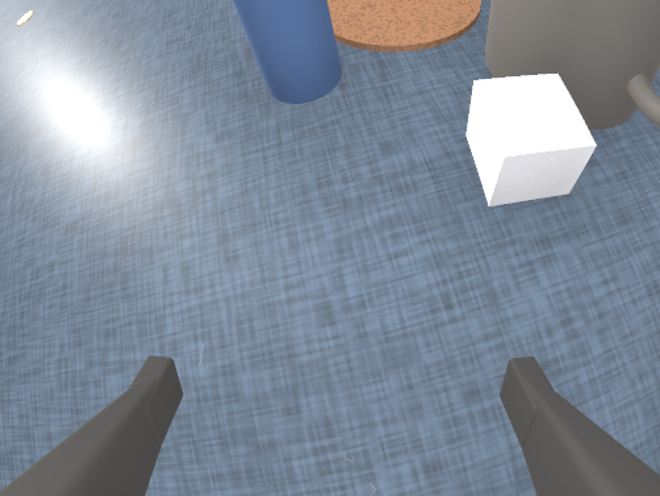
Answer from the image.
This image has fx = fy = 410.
depth to the cylinder at pixel column 284, row 12 ... 5.1 in
depth to the mug at pixel column 617, row 9 ... 3.6 in
range to the coaster at pixel column 401, row 5 ... 7.4 in
the cube at pixel column 526, row 137 observed depth ... 4.4 in
